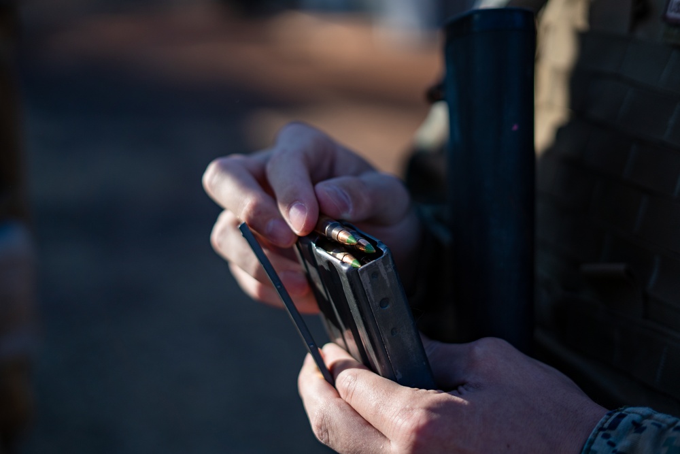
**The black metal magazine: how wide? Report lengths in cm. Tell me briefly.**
5.3 cm, roughly.

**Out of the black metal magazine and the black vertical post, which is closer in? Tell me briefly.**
It's the black metal magazine.

